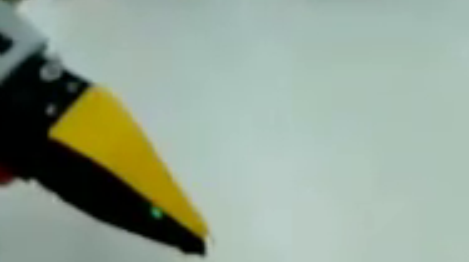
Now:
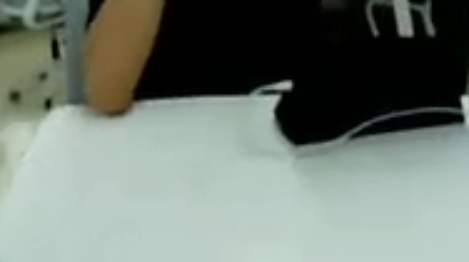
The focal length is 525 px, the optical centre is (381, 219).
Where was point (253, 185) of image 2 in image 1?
[248, 1]
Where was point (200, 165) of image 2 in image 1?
out of view
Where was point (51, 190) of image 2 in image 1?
hidden
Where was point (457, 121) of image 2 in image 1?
out of view
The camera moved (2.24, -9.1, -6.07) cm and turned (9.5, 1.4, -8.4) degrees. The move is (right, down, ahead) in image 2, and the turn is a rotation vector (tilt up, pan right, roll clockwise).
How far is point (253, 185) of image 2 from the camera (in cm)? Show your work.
Match in image 1: (248, 1)
Lens distortion: too large to triangulate
Depth ≈ 46.1 cm
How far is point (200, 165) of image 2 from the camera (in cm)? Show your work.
Match in image 1: out of view, so can't triangulate
Depth ≈ 47.7 cm
